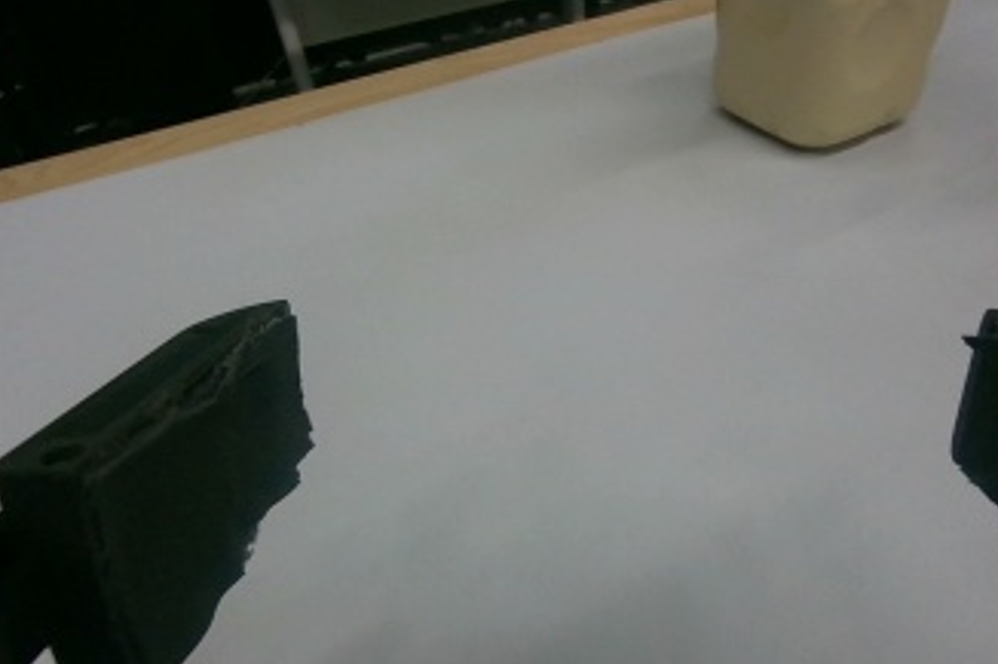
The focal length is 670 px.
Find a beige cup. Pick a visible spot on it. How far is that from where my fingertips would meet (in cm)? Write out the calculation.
Where the fingertips would meet: pixel (622, 350), depth: about 11.4 cm
Beige cup: pixel (834, 32), depth: about 27.3 cm
Forward = object depth - fingertip depth = 27.3 - 11.4 = 15.9 cm
Right of the fingertips: about 10.1 cm
Down from the fingertips: about -12.1 cm
Straight-line distance = sqrt(forward^2 + right^2 + down^2) = sqrt(15.9^2 + 10.1^2 + (-12.1)^2) = 22.4 cm
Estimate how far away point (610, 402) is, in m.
0.208
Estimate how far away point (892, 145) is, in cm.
31.9
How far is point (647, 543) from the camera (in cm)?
17.2
